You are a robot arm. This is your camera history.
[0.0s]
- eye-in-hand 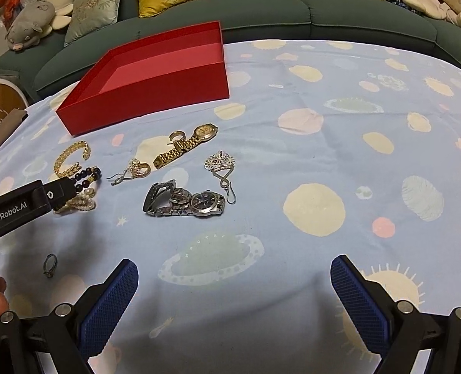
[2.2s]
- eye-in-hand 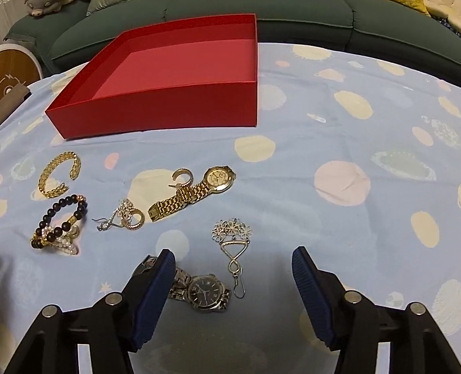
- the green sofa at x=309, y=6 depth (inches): 24.3
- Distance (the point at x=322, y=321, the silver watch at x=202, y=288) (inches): 3.4
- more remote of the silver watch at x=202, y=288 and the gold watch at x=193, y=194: gold watch
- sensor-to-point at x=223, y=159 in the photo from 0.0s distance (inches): 8.2
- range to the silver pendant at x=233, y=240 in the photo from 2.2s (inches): 6.1
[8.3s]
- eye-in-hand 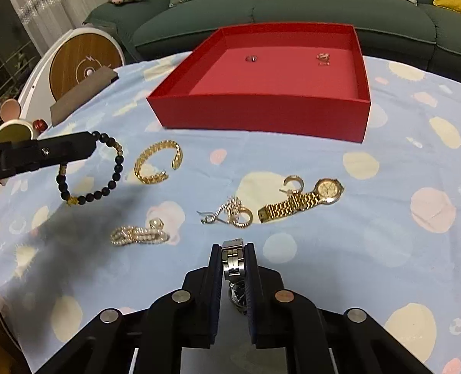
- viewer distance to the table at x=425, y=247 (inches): 5.1
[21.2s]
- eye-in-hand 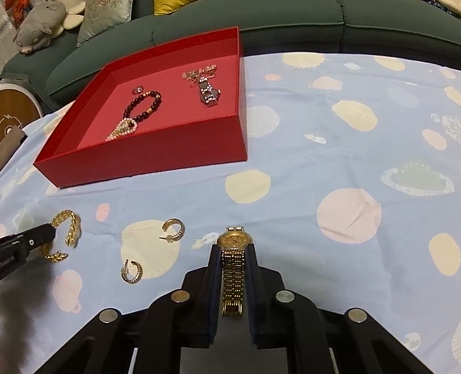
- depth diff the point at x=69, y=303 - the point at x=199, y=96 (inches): -5.1
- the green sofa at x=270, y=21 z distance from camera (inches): 25.3
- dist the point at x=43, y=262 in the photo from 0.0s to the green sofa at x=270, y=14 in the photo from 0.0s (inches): 38.8
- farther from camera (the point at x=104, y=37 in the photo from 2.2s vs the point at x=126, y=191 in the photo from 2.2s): point at x=104, y=37 in the photo from 2.2s
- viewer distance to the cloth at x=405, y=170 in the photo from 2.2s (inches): 6.8
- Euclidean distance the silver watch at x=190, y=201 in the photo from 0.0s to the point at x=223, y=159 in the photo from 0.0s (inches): 2.0
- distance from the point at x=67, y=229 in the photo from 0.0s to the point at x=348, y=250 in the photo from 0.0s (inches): 9.6
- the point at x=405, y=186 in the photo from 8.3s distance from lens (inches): 6.4
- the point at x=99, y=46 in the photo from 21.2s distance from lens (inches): 31.9
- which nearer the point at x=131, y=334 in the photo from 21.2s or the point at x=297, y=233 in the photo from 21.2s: point at x=131, y=334 in the photo from 21.2s
